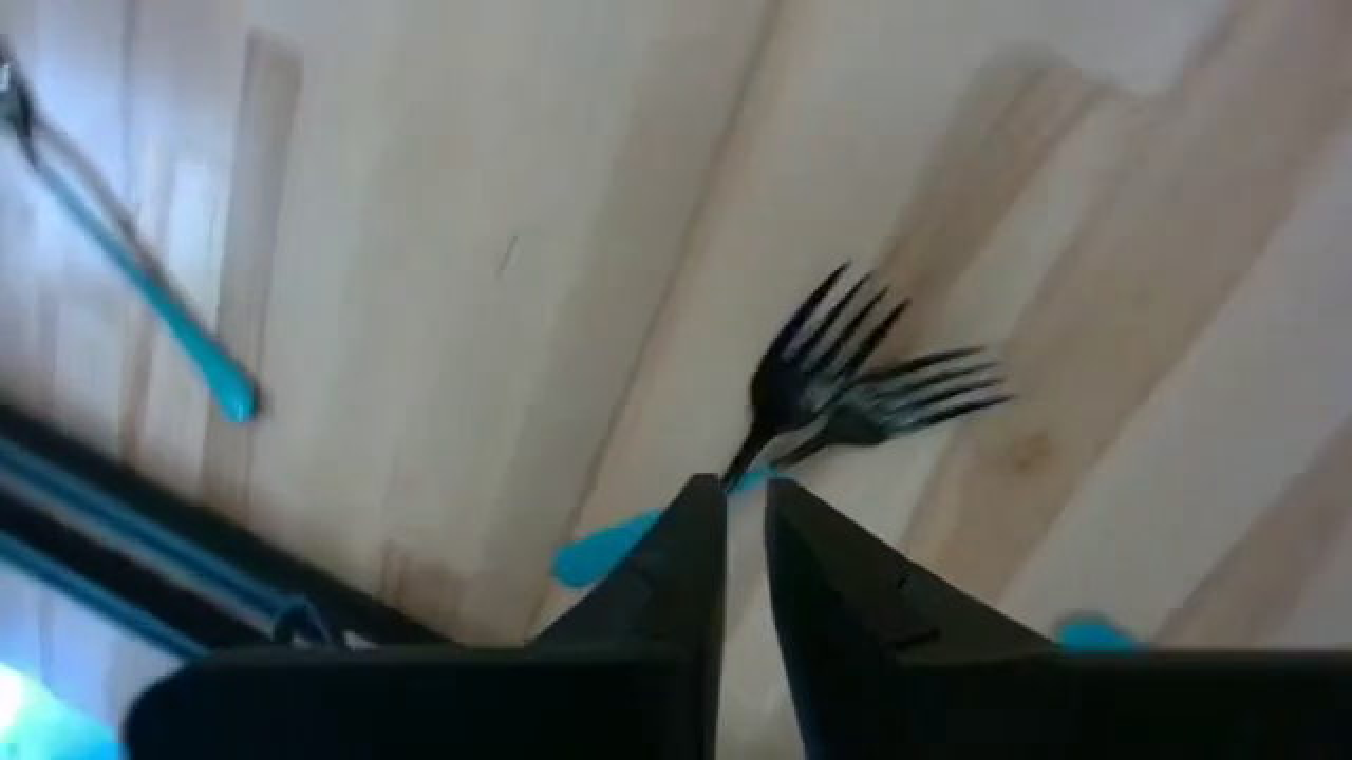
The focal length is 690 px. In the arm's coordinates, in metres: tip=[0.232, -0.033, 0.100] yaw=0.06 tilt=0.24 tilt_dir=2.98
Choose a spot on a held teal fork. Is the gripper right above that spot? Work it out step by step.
Held teal fork: pixel (789, 389)
Going straight down, the gripper lands at: (800, 346)
Gap right in the picture ≈ -0.003 m
Gap up in the picture ≈ -0.015 m
Picture right, in the arm's axes = (cos(yaw), sin(yaw)) = (cos(0.06), sin(0.06)) = (0.998, 0.060)
Picture up, in the arm's axes = (-sin(yaw), cos(yaw)) = (-0.060, 0.998)
Move = gap right × picture right + gap up × picture up = -0.003 × (0.998, 0.060) + (-0.015) × (-0.060, 0.998) = (-0.002, -0.015) m
Target = tip + move = (0.232, -0.033) + (-0.002, -0.015) = (0.230, -0.048) m
Distance to move = √((-0.002)² + (-0.015)²) = 0.015 m
Lined up (within 0.02 m)? 0.015 < 0.02, so yes
